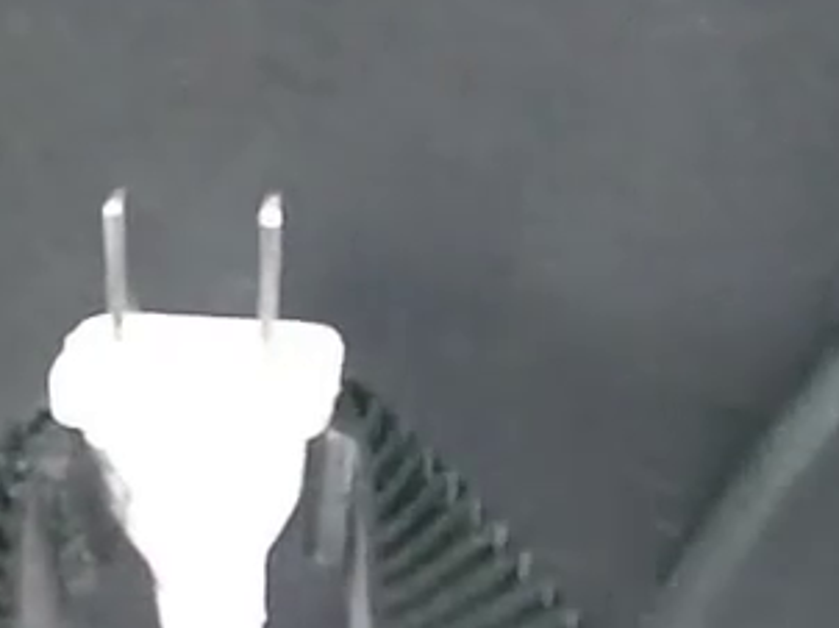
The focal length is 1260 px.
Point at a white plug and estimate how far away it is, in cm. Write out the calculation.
Location: (198, 412)
Opposite edges: (50, 393), (303, 467)
Apparent span = √((303 − 50)² + (467 − 393)²) = 264 px
True span ≈ 2.5 cm
Depth = focal length × true span ÷ apparent span = 1260 × 2.5 ÷ 264 = 11.9 cm
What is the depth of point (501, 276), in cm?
16.4
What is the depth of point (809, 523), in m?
0.181
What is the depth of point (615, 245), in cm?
16.4
